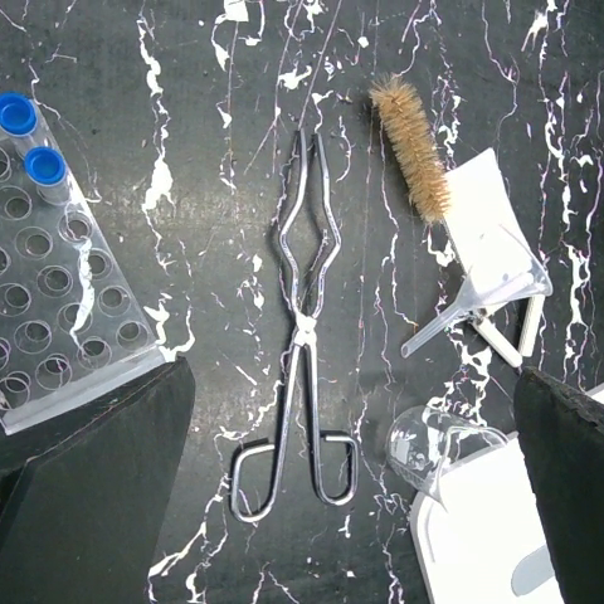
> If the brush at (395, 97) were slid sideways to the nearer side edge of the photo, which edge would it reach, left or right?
Right
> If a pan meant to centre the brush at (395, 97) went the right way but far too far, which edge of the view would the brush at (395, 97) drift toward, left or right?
Left
